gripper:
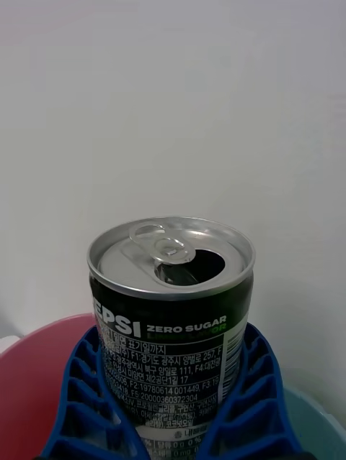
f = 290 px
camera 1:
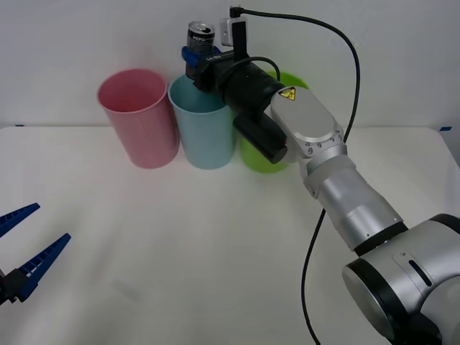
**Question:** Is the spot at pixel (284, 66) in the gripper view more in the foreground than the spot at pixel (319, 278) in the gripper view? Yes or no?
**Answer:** yes

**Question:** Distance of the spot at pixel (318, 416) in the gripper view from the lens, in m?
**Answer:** 0.178

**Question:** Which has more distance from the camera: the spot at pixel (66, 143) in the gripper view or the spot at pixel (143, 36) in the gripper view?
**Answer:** spot at pixel (66, 143) in the gripper view

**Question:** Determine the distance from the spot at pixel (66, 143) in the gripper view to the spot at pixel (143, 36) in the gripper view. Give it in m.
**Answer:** 0.127

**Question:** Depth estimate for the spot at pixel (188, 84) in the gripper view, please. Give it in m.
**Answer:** 0.171

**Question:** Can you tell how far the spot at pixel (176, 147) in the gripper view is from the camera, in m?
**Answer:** 0.194

